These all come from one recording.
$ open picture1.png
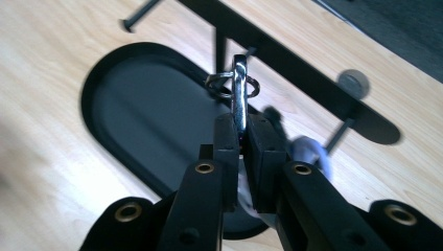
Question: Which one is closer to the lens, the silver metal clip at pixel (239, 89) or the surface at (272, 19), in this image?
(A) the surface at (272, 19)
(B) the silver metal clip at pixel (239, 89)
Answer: B

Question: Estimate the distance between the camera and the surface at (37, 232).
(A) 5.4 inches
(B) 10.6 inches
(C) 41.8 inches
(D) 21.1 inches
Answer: B

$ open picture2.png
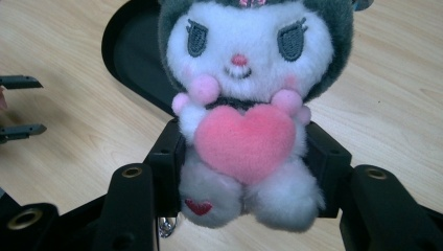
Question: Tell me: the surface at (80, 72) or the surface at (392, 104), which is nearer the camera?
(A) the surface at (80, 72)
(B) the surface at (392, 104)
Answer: B

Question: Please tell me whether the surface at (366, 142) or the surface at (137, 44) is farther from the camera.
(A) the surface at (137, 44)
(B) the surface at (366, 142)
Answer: A

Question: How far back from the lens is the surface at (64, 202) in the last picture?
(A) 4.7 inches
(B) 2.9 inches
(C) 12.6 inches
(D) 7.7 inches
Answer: C

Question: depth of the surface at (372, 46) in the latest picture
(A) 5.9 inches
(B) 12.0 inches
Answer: B

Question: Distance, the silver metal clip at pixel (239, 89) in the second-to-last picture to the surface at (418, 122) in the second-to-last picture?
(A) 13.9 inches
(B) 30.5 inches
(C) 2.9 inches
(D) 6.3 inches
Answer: A

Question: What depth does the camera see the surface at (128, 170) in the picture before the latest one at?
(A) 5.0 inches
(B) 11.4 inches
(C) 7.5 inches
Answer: B

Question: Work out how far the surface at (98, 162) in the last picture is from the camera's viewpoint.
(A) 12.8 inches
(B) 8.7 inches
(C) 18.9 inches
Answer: A

